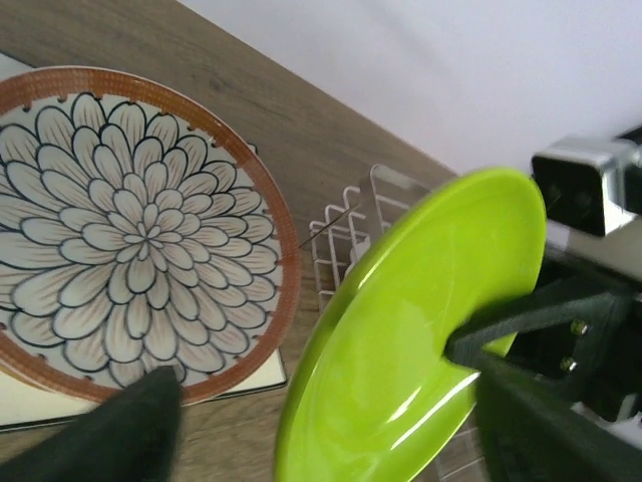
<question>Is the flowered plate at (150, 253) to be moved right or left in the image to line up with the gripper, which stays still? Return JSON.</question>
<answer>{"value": "right"}</answer>
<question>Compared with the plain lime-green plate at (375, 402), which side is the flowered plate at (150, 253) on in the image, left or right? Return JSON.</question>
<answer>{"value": "left"}</answer>
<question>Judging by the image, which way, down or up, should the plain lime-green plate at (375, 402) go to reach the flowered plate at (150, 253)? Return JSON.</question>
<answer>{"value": "up"}</answer>
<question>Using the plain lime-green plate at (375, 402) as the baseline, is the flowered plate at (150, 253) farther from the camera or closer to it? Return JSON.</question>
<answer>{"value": "farther"}</answer>
